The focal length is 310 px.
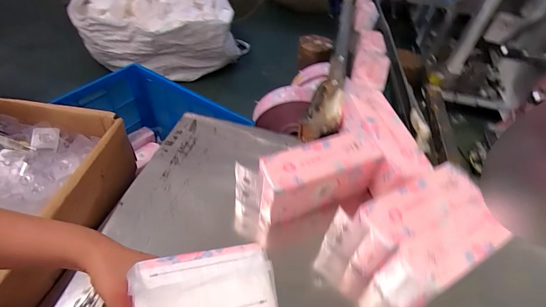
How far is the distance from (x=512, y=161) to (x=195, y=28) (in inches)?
84.08

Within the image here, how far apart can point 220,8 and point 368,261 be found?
7.603 feet

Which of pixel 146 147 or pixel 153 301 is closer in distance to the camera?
pixel 153 301

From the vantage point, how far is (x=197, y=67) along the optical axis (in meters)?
2.331

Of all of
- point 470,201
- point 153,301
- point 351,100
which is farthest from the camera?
point 351,100

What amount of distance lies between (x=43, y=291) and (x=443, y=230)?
0.685 m

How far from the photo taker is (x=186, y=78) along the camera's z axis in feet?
7.712

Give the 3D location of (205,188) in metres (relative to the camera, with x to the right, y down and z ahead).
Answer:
(-0.155, 0.080, 0.705)

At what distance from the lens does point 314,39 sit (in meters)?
2.627

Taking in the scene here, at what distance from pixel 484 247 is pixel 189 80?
2.238 m

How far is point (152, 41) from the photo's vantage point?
210.3 centimetres

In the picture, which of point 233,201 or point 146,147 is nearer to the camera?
point 233,201

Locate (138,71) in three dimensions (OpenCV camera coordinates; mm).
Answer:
(-674, -411, 1531)

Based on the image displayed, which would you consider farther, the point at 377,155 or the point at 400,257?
the point at 377,155

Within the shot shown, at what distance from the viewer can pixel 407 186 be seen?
607 mm

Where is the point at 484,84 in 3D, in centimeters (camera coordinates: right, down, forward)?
(155.5, -50.6, 225.3)

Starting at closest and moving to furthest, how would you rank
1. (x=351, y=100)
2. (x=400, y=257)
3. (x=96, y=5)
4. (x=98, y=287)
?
(x=98, y=287) → (x=400, y=257) → (x=351, y=100) → (x=96, y=5)

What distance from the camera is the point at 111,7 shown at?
2.244 meters

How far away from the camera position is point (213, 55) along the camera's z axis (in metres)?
2.280

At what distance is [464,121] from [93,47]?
9.078 feet

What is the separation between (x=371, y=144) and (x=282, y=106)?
36.72 inches

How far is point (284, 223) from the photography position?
0.661 meters

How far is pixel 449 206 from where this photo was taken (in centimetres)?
56.6
